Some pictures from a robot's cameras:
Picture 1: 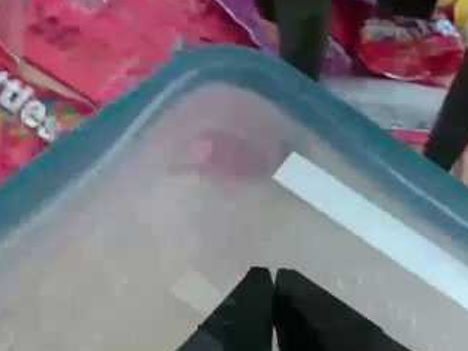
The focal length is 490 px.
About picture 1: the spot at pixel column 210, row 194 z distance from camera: 20.8 centimeters.
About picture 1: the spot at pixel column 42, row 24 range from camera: 22.3 centimeters.
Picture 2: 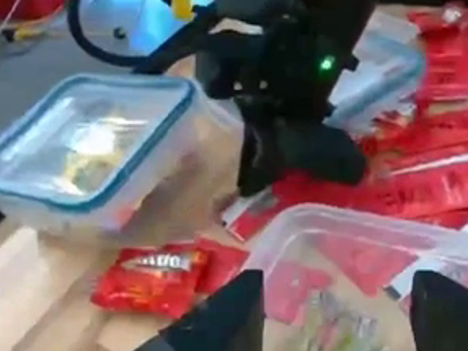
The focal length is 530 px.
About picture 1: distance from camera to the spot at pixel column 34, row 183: 18.8 centimeters.
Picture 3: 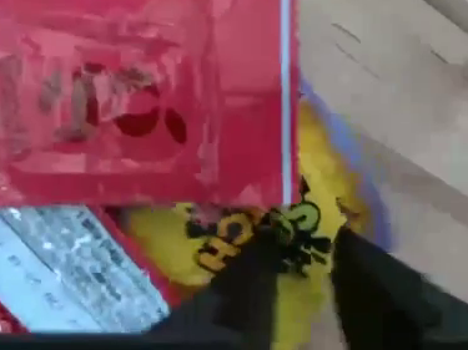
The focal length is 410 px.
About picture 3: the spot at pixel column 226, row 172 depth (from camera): 8.4 centimeters.
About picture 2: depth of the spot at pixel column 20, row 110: 261.4 centimeters.
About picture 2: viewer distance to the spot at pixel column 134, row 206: 44.5 centimeters.
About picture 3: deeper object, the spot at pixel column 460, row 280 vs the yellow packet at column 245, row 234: The spot at pixel column 460, row 280.
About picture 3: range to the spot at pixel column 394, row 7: 10.8 centimeters.
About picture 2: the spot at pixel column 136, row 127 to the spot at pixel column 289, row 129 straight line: 16.5 centimeters.
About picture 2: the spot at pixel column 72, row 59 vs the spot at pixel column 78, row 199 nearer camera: The spot at pixel column 78, row 199.
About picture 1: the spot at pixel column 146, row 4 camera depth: 24.6 centimeters.
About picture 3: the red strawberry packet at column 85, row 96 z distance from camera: 8.5 centimeters.
